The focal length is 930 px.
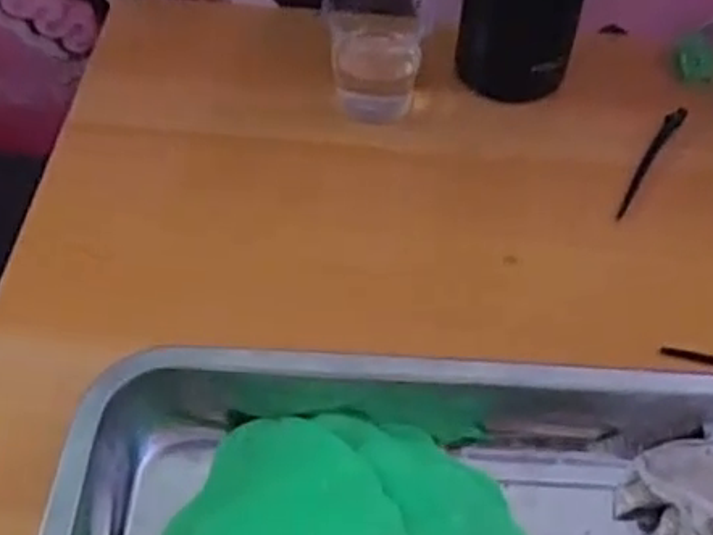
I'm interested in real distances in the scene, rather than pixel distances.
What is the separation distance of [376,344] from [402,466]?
11.5cm

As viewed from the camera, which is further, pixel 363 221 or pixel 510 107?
pixel 510 107

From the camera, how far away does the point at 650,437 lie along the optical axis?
1.427 ft

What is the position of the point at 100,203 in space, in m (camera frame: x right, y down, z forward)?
(-0.145, -0.036, 0.529)

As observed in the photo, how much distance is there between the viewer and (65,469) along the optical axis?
36.5 centimetres

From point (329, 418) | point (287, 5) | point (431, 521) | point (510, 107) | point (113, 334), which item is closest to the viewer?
point (431, 521)

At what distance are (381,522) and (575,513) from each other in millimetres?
93

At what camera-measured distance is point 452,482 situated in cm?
40.3

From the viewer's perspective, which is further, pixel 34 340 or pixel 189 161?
pixel 189 161

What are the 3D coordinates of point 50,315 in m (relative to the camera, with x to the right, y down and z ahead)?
(-0.156, 0.024, 0.475)

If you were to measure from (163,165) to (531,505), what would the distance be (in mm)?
297

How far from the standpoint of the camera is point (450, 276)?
1.772 ft

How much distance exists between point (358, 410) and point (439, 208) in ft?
0.596

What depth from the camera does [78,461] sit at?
37.1 cm

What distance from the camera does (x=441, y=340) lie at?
51.1 cm

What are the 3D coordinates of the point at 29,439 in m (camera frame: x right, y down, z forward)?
(-0.151, 0.079, 0.429)

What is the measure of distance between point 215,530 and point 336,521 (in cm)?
4.9

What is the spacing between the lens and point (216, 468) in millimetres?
404

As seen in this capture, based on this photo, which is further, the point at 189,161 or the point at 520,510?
the point at 189,161

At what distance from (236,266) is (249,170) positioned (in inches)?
2.96

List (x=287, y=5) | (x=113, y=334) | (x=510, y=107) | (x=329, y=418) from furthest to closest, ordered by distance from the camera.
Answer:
(x=287, y=5) > (x=510, y=107) > (x=113, y=334) > (x=329, y=418)

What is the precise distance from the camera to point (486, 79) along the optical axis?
2.033 ft

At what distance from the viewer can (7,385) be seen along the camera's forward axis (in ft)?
1.439
